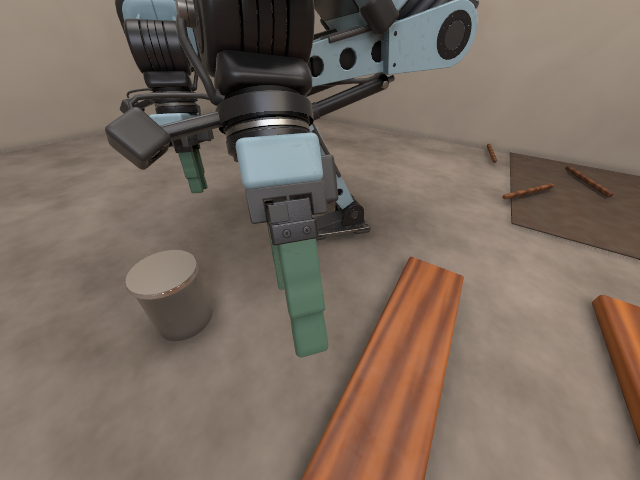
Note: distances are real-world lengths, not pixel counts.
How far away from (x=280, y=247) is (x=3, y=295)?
2.492 feet

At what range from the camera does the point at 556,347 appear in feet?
1.58

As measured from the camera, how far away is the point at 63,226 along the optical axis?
713 mm

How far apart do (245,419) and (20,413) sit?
327 mm

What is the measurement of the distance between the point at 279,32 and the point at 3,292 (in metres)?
0.78

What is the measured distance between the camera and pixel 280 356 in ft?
1.46

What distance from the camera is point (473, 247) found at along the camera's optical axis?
2.357 feet

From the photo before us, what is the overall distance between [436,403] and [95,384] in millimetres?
533

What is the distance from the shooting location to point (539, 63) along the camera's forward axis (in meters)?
1.19

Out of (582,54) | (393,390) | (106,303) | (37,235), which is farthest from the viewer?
(582,54)

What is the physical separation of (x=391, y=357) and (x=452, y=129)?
1552 millimetres

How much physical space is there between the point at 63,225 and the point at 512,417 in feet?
3.74

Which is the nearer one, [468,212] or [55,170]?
[468,212]

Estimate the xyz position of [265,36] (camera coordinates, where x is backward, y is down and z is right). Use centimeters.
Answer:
(-15.5, -12.7, -3.4)

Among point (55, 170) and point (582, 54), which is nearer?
point (55, 170)

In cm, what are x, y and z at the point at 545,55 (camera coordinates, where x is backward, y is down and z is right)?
(-116.6, -87.0, 106.3)

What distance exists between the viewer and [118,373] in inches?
16.14

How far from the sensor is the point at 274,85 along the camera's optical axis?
0.521 feet

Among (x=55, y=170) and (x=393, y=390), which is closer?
(x=393, y=390)

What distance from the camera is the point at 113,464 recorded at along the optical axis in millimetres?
323

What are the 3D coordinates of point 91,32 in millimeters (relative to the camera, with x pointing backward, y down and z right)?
(-1219, -1022, -1126)

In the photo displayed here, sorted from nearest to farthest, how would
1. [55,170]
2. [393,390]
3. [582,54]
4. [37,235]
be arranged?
[393,390] → [37,235] → [55,170] → [582,54]

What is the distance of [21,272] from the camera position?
0.57 meters
